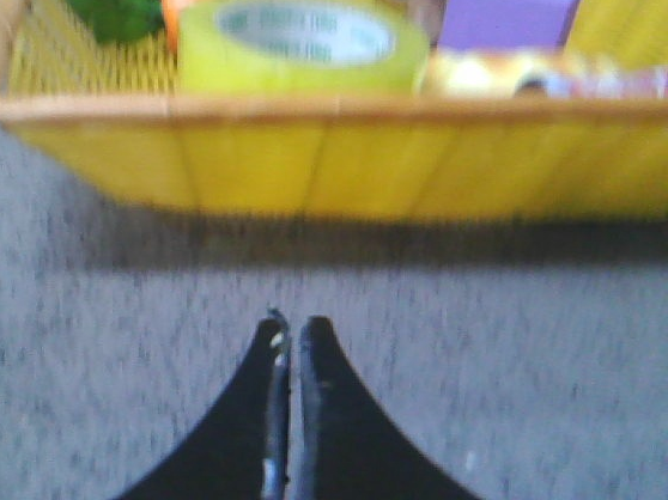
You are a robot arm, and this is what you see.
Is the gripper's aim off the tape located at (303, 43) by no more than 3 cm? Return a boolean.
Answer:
False
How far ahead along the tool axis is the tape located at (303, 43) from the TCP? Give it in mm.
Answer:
Something like 216 mm.
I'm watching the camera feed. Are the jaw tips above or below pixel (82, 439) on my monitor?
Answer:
The jaw tips appear above pixel (82, 439) in the picture.
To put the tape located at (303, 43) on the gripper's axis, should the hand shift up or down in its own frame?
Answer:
Go up.
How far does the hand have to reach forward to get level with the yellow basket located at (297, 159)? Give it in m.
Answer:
It's 0.088 m.
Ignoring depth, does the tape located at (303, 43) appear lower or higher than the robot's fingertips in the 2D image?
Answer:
In the 2D image, the tape located at (303, 43) appears higher than the robot's fingertips.
